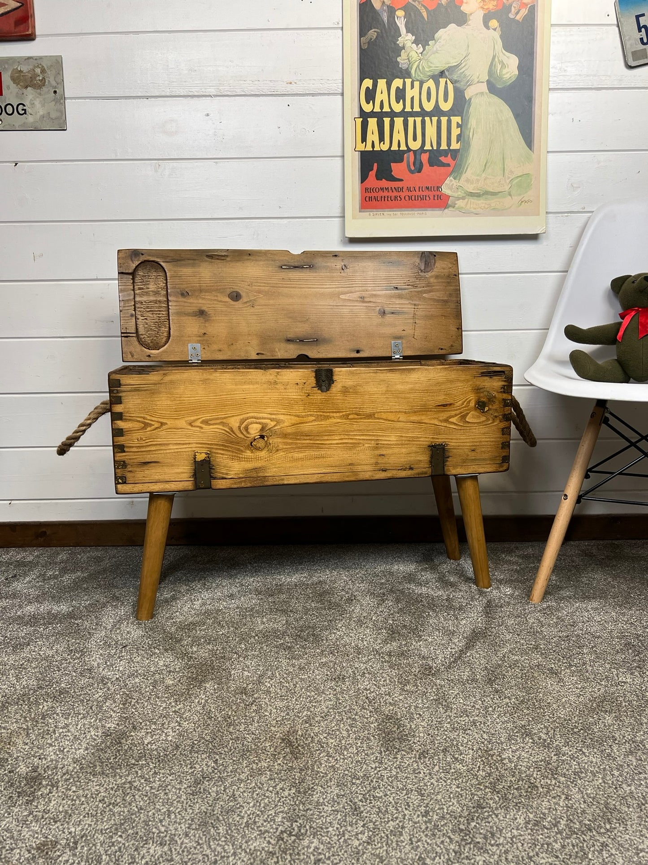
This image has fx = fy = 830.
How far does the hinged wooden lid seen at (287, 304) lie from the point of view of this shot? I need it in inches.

It's 68.2 in away.

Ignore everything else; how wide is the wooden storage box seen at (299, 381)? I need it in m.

Looks like 0.758 m.

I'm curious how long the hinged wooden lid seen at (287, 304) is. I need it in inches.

It's 27.8 in long.

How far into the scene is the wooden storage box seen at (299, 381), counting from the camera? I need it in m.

Somewhere near 1.522 m.

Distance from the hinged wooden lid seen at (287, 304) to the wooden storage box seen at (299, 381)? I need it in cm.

Around 27.7 cm.

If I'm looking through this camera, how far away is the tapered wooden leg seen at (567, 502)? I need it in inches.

The tapered wooden leg seen at (567, 502) sits about 61.2 in away.

